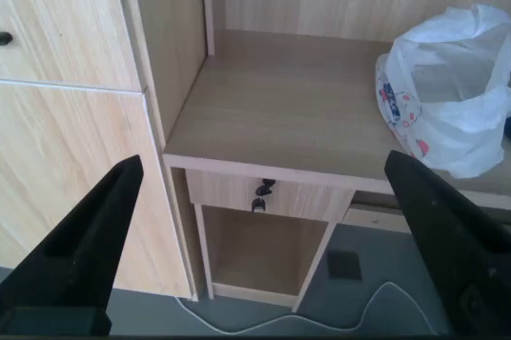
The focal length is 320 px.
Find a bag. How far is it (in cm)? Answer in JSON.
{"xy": [444, 120], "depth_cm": 42.2}
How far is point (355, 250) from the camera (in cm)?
118.2
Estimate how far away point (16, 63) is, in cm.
41.5
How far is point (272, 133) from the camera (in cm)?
53.8
